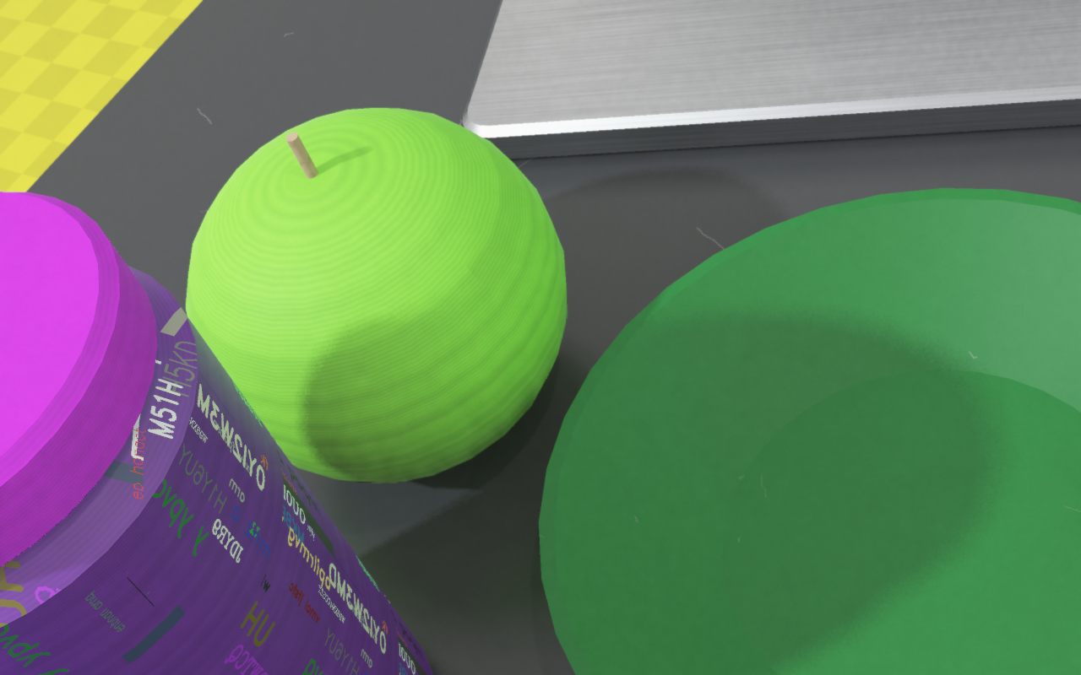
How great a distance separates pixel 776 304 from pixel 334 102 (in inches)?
6.60

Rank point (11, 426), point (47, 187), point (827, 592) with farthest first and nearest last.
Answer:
1. point (47, 187)
2. point (827, 592)
3. point (11, 426)

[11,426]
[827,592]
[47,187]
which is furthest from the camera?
[47,187]

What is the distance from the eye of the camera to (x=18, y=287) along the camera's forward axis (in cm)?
21.1

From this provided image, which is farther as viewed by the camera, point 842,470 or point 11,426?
point 842,470

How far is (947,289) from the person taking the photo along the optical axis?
12.48 inches

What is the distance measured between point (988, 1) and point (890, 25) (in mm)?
23

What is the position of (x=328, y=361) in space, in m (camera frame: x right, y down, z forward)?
(-0.040, 0.005, 0.291)

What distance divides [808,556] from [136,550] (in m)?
0.140

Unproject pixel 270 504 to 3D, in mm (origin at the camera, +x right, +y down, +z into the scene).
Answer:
(-41, 26, 235)

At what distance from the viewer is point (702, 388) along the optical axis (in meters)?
0.318

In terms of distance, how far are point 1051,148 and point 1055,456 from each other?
88 millimetres

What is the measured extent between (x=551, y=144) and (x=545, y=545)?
133mm

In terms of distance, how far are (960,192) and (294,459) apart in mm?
147

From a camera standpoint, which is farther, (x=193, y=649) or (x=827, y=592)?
(x=827, y=592)

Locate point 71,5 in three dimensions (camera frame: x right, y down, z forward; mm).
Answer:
(-556, -394, 1823)

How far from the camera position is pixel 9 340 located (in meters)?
0.205

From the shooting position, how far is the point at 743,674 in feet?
0.925

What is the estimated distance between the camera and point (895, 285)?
32.0 centimetres

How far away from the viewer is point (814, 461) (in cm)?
31.0

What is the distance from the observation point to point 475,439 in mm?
311

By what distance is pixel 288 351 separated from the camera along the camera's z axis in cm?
29.2

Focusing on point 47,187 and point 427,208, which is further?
point 47,187
